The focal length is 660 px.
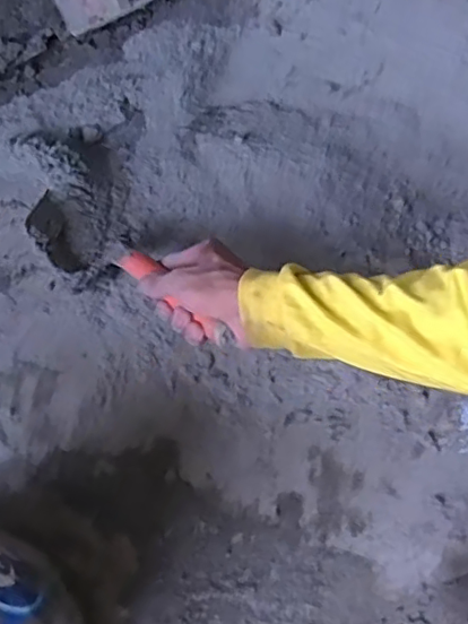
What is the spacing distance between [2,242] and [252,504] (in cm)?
40.8

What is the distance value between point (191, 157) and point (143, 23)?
22.1 centimetres

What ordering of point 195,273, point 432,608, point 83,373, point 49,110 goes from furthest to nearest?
point 49,110, point 83,373, point 432,608, point 195,273

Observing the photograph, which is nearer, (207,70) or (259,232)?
(259,232)

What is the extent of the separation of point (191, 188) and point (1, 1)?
0.38 metres

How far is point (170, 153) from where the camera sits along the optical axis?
0.74 metres

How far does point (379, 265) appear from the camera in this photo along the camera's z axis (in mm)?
677

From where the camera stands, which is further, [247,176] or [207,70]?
[207,70]

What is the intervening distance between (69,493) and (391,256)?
419 mm

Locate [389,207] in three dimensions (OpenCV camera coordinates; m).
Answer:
(0.167, -0.112, 0.698)

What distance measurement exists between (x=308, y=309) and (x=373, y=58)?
0.45m

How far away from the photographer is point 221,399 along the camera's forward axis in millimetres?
675

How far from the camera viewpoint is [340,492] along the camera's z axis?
672 millimetres

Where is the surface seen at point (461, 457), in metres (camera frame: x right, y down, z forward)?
(0.232, 0.148, 0.666)

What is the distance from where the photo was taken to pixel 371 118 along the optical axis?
766mm

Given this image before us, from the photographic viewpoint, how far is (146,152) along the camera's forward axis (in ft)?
2.45

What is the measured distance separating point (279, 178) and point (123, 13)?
31.2 cm

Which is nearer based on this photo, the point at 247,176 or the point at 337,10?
the point at 247,176

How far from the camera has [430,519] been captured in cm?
65.7

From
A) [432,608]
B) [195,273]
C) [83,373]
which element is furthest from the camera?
[83,373]

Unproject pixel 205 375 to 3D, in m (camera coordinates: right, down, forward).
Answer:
(-0.029, 0.064, 0.666)

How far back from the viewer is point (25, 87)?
32.11 inches

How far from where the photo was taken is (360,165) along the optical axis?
721 mm
